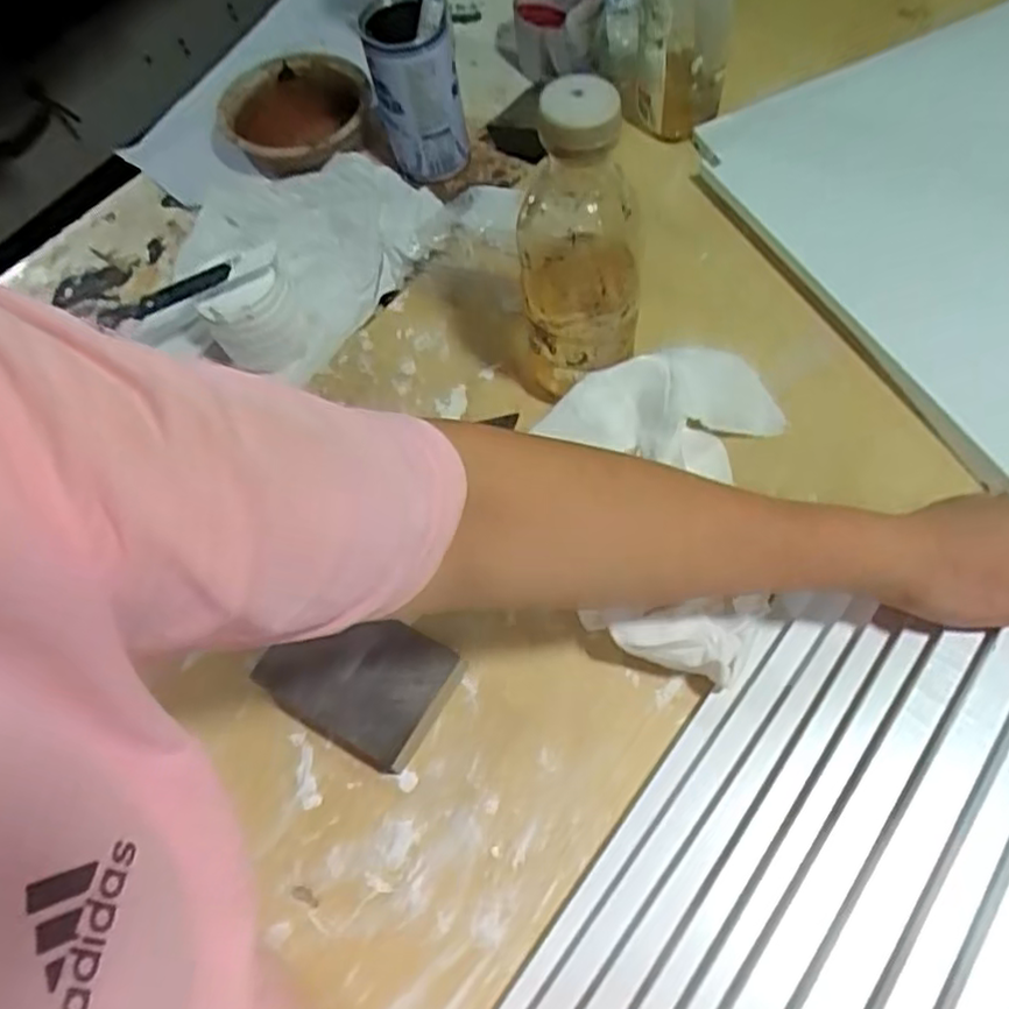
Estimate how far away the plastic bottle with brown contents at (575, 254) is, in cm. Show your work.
Endpoints: (561, 78), (590, 373)
True size ≈ 17.7 cm
Size in pixels = √((590 - 561)² + (373 - 78)²) = 296 px
Focal length ≈ 790 px
Distance = focal length · true size / size in pixels = 790 · 17.7 / 296 = 47.2 cm
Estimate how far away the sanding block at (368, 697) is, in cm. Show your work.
Endpoints: (271, 646), (421, 738)
True size ≈ 10.1 cm
Size in pixels = √((421 - 271)² + (738 - 646)²) = 176 px
Distance = focal length · true size / size in pixels = 790 · 10.1 / 176 = 45.3 cm
